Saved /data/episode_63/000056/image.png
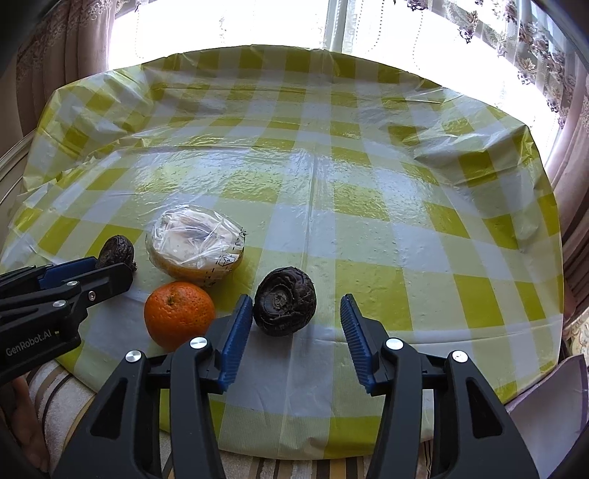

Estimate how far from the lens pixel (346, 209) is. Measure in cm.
21.4
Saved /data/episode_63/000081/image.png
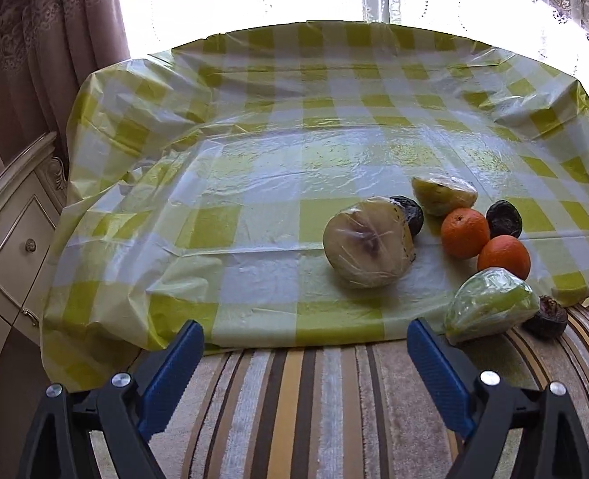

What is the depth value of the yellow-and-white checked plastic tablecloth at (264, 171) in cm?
30.7
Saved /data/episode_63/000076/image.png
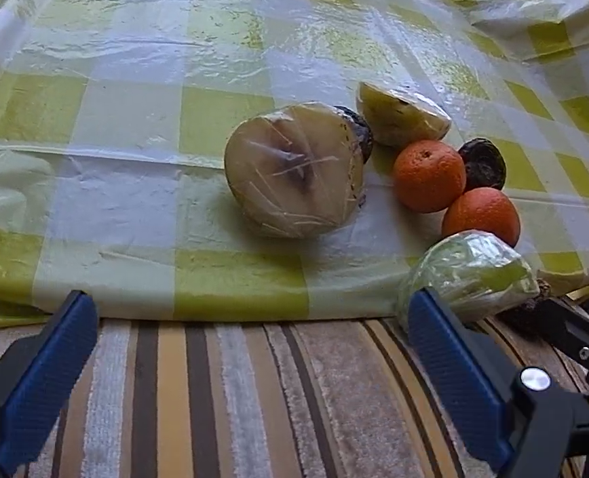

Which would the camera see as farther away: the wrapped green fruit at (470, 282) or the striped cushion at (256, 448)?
wrapped green fruit
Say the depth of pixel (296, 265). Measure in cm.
18.8
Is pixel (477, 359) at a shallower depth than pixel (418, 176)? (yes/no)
Yes
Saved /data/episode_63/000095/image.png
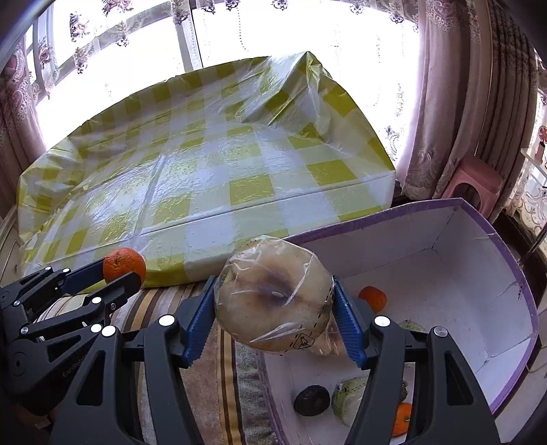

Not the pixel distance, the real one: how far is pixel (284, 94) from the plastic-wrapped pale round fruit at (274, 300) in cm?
40.9
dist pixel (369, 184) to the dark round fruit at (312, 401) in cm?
26.4
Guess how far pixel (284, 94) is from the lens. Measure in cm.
36.9
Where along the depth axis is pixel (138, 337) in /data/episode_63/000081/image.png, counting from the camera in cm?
16.5
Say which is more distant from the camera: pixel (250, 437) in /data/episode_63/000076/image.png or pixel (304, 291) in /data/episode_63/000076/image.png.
pixel (304, 291) in /data/episode_63/000076/image.png
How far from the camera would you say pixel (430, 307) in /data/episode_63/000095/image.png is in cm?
22.9
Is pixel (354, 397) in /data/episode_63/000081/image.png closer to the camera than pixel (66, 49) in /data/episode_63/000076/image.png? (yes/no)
Yes
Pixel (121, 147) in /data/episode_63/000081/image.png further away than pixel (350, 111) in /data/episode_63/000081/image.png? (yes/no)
No
